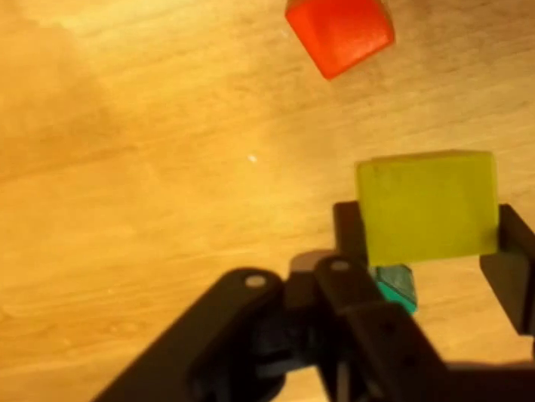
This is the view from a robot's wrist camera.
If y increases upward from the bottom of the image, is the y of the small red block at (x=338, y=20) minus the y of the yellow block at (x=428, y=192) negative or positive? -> positive
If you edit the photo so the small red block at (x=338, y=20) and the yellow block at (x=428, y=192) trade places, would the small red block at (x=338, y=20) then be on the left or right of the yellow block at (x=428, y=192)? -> right
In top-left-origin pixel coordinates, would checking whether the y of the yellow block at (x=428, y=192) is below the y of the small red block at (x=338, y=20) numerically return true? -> no
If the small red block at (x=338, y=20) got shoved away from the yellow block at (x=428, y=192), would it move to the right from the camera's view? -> no
